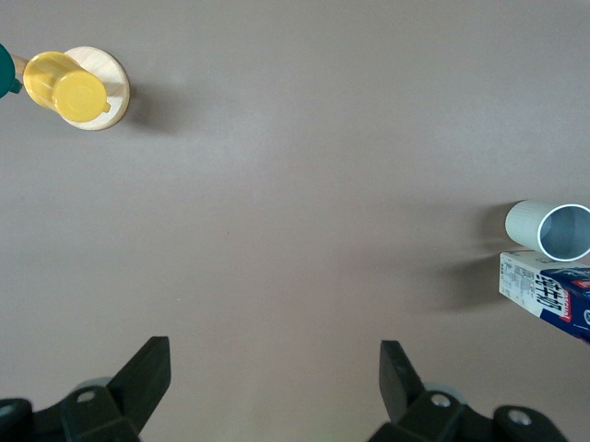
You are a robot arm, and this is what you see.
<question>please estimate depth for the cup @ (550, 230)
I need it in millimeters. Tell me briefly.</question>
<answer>Roughly 573 mm from the viewpoint.</answer>
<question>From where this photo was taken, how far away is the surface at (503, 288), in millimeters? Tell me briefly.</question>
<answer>Roughly 598 mm.</answer>
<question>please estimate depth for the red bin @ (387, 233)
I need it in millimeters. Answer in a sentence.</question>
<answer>I don't see any red bin in this image.</answer>
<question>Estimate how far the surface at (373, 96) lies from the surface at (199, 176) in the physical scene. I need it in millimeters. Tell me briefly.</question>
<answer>Approximately 317 mm.</answer>
